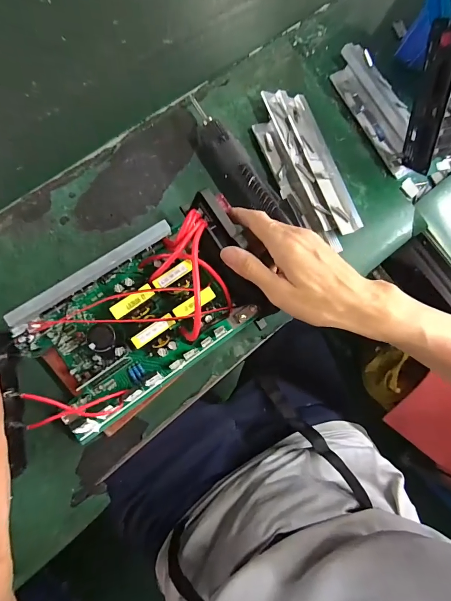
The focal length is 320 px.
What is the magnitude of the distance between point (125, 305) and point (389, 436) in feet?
3.789

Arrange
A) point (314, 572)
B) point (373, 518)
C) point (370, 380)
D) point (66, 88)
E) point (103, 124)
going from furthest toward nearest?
point (370, 380), point (103, 124), point (66, 88), point (373, 518), point (314, 572)

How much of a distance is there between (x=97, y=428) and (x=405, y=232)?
415mm

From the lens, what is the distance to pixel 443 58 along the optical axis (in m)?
0.302

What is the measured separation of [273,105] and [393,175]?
17.5 centimetres

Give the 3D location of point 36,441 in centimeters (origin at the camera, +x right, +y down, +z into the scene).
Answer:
(-18.2, 13.6, 31.3)

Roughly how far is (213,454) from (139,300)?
0.352 metres

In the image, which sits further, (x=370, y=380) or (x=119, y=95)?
(x=370, y=380)

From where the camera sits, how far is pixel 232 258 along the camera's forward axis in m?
0.280

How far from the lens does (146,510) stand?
19.67 inches

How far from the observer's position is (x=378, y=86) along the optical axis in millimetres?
400

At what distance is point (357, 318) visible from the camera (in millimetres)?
261

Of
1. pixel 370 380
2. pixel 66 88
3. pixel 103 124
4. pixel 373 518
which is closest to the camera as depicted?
pixel 373 518

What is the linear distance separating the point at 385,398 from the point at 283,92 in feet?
3.222

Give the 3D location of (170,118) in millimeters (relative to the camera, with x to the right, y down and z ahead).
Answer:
(-65, -213, 372)

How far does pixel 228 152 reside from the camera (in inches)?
13.77

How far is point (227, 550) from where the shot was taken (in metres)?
0.384

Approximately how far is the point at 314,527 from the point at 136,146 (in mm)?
468

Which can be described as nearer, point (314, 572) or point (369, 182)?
point (314, 572)

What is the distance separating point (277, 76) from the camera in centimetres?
39.2

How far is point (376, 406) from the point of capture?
43.98 inches

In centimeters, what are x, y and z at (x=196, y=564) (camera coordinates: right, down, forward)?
(-3.5, 32.3, 40.1)

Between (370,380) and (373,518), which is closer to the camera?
(373,518)
